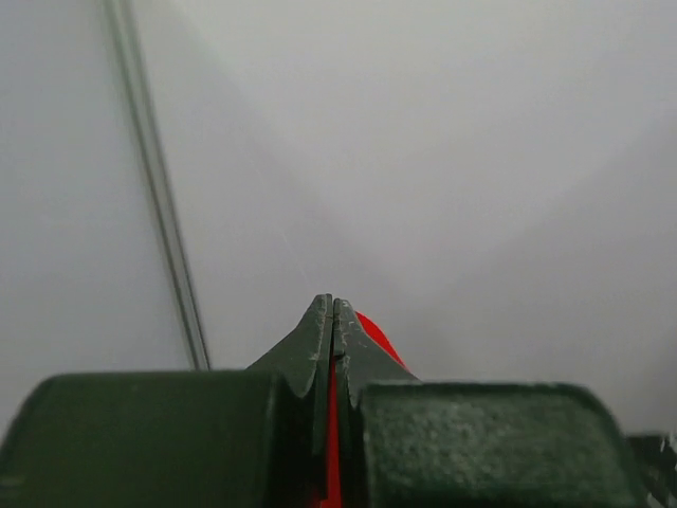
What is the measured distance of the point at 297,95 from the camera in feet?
1.983

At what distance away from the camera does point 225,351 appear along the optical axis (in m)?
0.765

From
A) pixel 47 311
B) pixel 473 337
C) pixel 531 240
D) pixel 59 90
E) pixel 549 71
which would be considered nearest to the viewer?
pixel 47 311

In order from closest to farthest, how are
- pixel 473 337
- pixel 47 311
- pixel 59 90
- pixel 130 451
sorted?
pixel 130 451
pixel 47 311
pixel 59 90
pixel 473 337

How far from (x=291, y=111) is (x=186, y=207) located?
23.0 cm

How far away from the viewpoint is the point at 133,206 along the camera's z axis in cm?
58.4

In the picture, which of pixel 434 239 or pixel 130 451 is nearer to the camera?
pixel 130 451

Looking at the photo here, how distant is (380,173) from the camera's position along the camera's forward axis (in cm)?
64.1

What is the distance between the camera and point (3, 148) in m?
0.382

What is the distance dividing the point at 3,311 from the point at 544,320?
2.480ft

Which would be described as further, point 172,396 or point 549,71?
point 549,71

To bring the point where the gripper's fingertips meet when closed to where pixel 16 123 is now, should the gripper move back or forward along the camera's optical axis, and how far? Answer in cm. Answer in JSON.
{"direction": "forward", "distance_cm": 24.8}

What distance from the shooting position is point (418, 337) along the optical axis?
2.434 feet

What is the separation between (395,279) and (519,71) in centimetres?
36.5

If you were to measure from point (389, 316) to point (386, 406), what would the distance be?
0.706 m

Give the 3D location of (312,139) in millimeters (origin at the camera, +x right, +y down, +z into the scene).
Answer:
(-42, -180, 626)

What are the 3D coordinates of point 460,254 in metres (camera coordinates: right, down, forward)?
(0.200, -0.006, 0.684)

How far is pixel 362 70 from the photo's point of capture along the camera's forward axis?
1.936 feet

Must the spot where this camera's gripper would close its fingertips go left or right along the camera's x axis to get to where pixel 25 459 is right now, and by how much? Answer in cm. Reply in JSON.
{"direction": "left", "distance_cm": 2.1}

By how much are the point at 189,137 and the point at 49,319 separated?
33.2 centimetres

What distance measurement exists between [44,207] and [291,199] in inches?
13.03

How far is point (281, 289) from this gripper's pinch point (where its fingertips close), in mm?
575

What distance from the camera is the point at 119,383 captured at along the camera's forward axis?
0.110ft

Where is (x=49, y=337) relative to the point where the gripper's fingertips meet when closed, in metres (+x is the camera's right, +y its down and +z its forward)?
(-0.297, 0.062, 0.269)

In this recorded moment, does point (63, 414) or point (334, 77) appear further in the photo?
point (334, 77)

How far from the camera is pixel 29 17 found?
16.56 inches

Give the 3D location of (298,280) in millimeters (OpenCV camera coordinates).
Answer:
(-71, 40, 708)
